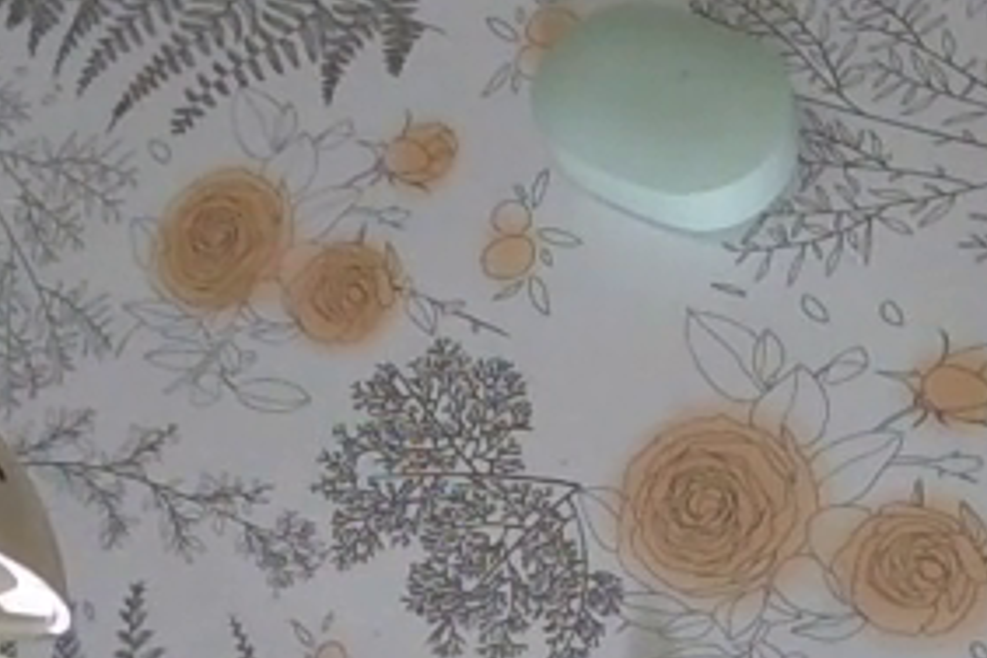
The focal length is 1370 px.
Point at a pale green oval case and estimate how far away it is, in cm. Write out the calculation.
Pixel: (673, 113)
Edge pixels: (540, 63), (793, 166)
Apparent span = √((793 - 540)² + (166 - 63)²) = 273 px
Real span ≈ 6.1 cm
Distance = focal length × real span / apparent span = 1370 × 6.1 / 273 = 30.6 cm
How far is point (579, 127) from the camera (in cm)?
29.8
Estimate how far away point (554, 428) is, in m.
0.306
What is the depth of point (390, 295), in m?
0.333
